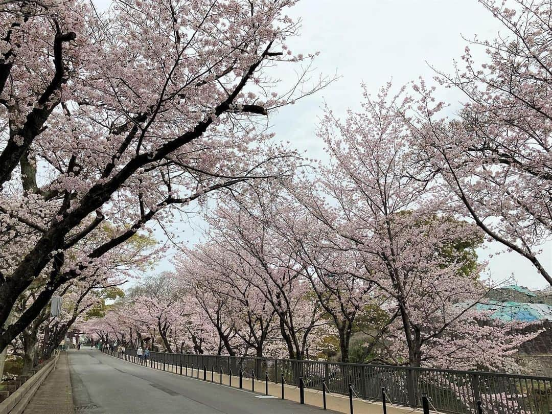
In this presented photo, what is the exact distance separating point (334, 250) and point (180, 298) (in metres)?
32.2

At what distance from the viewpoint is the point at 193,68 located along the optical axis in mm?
6887

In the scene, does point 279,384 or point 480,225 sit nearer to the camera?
point 480,225

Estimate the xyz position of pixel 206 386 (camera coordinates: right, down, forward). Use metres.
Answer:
(-3.19, 8.21, 18.84)

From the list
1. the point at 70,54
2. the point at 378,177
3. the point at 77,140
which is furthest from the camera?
the point at 378,177

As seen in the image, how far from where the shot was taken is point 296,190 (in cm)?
1242

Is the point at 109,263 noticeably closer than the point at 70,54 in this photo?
No

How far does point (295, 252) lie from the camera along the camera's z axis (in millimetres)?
16156

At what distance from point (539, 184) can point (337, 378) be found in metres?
8.90

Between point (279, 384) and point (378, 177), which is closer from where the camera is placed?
point (378, 177)

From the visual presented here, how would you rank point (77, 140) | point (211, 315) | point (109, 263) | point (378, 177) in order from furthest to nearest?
point (211, 315) → point (109, 263) → point (378, 177) → point (77, 140)

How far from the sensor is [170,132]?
845 centimetres

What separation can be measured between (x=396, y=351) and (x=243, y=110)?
14.0m

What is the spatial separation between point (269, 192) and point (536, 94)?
5.30 meters

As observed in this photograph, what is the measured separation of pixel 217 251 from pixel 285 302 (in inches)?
267

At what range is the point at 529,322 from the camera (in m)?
14.7

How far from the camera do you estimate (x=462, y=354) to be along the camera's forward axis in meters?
14.3

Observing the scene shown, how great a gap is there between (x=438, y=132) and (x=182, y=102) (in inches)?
246

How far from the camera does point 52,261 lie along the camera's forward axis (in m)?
9.68

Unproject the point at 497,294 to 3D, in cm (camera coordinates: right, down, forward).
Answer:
(1011, 401, 1886)

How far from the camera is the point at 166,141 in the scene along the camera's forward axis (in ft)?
28.1

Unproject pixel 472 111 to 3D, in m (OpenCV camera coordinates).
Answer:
(4.35, -2.13, 9.14)

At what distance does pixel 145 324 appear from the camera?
168 feet
